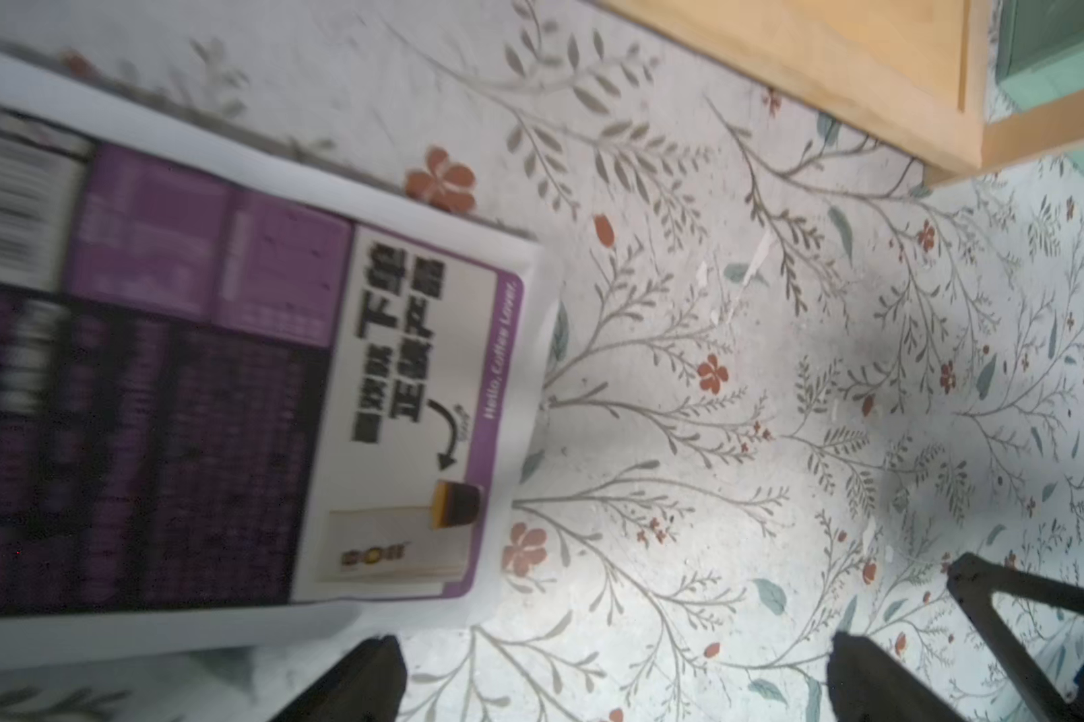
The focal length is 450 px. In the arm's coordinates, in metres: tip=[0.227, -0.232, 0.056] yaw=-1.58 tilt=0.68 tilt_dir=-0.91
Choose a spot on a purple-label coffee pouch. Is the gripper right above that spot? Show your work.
Purple-label coffee pouch: pixel (244, 392)
Spot straight below the gripper: (526, 577)
Gap right in the image ≈ -0.062 m
Gap up in the image ≈ 0.052 m
Image right, in the arm's axes = (cos(yaw), sin(yaw)) = (cos(-1.58), sin(-1.58)) = (-0.009, -1.000)
Image up, in the arm's axes = (-sin(yaw), cos(yaw)) = (1.000, -0.009)
Move = gap right · image right + gap up · image up = -0.062 · (-0.009, -1.000) + 0.052 · (1.000, -0.009) = (0.053, 0.062) m
Target = tip + move = (0.227, -0.232) + (0.053, 0.062) = (0.280, -0.170) m
Length of the move = √(0.053² + 0.062²) = 0.082 m
Lined up (within 0.02 m)? 0.082 ≥ 0.02, so no
